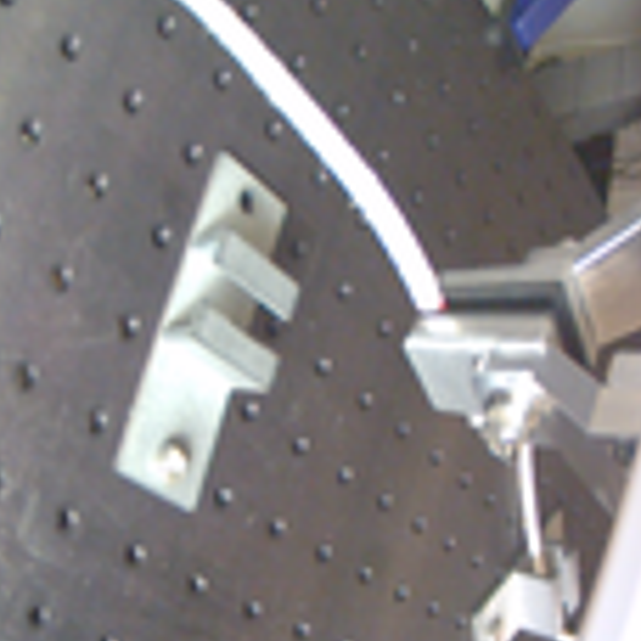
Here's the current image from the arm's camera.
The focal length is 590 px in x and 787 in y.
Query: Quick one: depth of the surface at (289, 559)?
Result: about 21.7 cm
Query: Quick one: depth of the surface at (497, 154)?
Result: about 30.8 cm
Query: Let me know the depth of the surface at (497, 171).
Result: about 30.9 cm
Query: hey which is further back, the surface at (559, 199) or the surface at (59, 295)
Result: the surface at (559, 199)
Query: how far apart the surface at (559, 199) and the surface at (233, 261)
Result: about 25.2 cm
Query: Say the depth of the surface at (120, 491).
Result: about 17.8 cm
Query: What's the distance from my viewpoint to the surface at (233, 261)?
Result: about 17.6 cm
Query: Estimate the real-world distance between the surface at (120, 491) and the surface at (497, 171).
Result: about 23.1 cm
